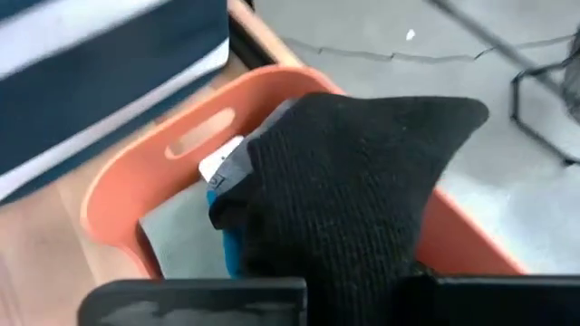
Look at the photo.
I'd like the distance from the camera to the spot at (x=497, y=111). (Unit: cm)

124.6 cm.

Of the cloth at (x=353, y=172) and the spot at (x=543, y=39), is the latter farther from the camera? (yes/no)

Yes.

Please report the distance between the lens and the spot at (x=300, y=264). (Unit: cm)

6.2 cm.

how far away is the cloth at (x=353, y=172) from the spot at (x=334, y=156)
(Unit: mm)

7 mm.

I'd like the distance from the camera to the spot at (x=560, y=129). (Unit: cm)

120.4 cm.

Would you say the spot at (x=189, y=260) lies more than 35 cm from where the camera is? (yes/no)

No.

